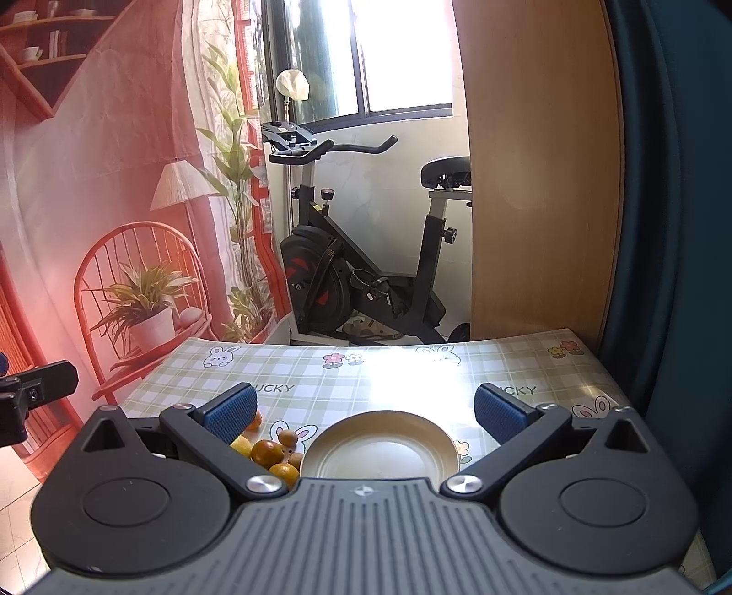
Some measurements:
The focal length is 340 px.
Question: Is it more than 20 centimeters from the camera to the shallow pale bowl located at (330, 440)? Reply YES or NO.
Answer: YES.

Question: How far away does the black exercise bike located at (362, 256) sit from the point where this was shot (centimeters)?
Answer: 125.7 centimeters.

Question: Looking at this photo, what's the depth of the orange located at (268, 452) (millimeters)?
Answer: 397 millimeters.

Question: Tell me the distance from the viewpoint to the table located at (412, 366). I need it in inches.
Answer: 23.2 inches.

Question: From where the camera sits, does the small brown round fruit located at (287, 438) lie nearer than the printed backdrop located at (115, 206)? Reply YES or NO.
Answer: YES.

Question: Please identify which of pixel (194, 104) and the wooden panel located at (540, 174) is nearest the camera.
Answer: The wooden panel located at (540, 174).

